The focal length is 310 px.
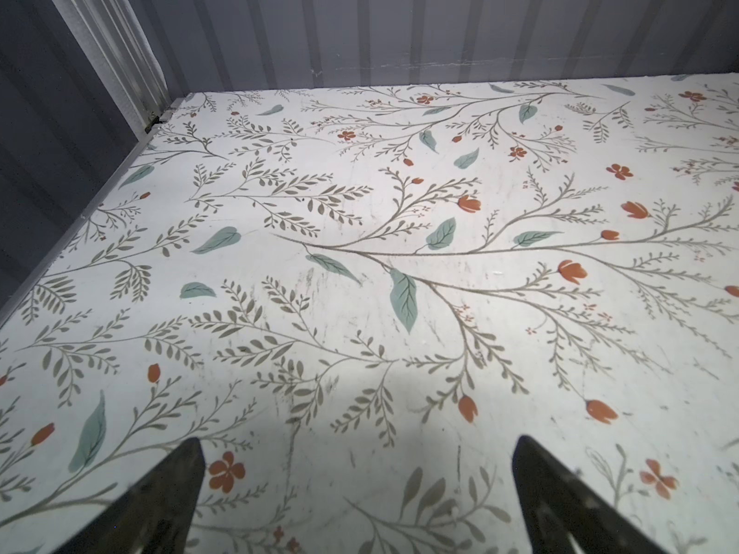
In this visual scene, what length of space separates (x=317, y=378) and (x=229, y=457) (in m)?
0.048

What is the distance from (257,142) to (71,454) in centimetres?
23.9

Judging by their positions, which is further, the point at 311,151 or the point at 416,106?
the point at 416,106

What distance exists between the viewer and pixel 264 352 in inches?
6.35

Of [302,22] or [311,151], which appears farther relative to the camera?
[302,22]

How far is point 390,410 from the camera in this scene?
0.470ft

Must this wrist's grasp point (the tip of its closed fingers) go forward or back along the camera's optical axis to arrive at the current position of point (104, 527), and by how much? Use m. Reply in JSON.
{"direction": "back", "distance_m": 0.033}

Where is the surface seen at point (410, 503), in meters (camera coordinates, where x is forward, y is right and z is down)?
(0.123, 0.016, 0.083)

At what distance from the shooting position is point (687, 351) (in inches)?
6.14

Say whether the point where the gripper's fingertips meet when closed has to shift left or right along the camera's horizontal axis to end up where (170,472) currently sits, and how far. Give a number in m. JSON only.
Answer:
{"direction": "left", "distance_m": 0.046}

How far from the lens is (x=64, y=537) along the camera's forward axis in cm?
11.8

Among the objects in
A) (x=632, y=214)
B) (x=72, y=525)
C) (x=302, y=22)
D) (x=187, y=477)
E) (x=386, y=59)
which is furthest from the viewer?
(x=386, y=59)

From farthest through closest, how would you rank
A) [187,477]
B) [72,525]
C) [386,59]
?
[386,59] > [72,525] > [187,477]

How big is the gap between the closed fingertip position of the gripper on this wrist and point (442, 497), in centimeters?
5.4

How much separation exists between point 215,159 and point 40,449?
0.699ft

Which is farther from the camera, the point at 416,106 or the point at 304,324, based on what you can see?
the point at 416,106

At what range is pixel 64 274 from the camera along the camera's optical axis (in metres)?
0.196

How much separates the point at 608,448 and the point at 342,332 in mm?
124

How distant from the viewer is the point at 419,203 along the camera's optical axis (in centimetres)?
22.4

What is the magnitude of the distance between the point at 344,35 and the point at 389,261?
0.279 meters

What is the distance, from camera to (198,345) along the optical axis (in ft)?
0.539

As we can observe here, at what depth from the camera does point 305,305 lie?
6.97 inches

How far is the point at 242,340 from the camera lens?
165 mm

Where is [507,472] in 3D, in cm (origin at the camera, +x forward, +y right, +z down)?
(12.8, 5.5, 7.4)

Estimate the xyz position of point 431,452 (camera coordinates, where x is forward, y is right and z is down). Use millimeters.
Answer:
(133, 26, 69)

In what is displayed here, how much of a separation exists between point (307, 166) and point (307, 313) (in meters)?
0.132

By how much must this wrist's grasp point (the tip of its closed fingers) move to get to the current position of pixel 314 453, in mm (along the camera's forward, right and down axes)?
(40, -19, 20)
